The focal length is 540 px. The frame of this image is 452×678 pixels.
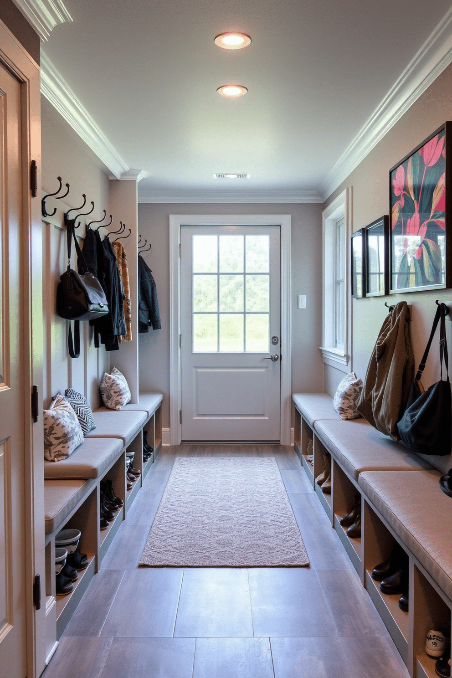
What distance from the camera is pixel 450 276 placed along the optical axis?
2.21 m

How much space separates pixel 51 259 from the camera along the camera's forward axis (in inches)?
116

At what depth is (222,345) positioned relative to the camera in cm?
512

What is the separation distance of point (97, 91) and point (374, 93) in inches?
56.7

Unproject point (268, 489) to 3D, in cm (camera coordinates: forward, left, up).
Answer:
(383, -30, -107)

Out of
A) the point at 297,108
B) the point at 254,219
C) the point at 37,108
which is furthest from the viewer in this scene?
the point at 254,219

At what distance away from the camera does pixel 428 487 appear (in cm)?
215

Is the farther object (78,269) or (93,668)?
(78,269)

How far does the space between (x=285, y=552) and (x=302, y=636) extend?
0.74 m

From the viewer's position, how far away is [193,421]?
5145mm

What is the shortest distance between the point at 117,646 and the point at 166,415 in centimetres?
317

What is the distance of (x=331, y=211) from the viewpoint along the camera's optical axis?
4660 millimetres

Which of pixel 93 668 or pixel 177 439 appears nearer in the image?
pixel 93 668

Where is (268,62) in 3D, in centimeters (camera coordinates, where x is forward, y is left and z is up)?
(244, -19, 126)

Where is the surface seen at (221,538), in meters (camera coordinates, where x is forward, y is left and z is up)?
(2.99, 0.02, -1.11)

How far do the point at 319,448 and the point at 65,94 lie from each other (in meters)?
2.74

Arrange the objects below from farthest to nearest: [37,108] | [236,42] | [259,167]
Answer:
[259,167]
[236,42]
[37,108]

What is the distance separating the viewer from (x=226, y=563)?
2.69 meters

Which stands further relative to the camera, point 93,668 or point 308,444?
point 308,444

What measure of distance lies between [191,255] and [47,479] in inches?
120

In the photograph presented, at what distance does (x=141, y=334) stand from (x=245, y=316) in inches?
39.7

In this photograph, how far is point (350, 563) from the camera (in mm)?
2697

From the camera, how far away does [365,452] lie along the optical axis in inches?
107
